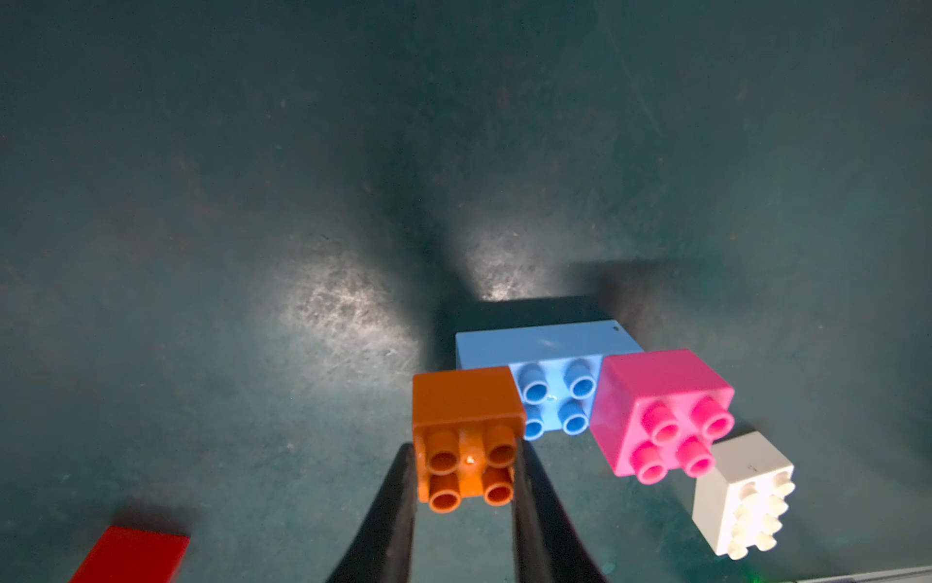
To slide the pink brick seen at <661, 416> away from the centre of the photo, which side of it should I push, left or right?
left

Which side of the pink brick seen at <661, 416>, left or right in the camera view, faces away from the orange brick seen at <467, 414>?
right

